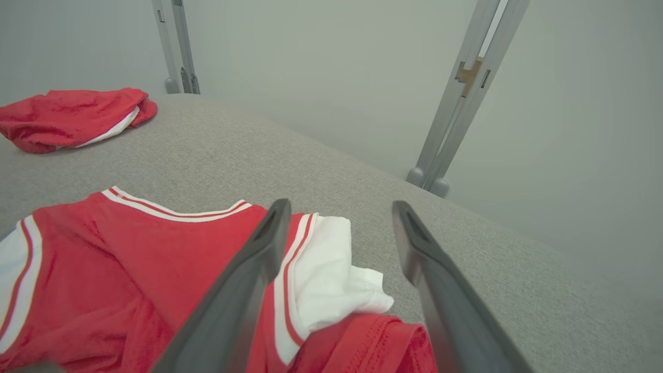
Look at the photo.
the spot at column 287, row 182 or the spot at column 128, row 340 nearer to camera The spot at column 128, row 340
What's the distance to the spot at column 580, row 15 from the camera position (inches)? 15.0 inches
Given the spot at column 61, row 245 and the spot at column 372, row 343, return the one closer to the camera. The spot at column 372, row 343
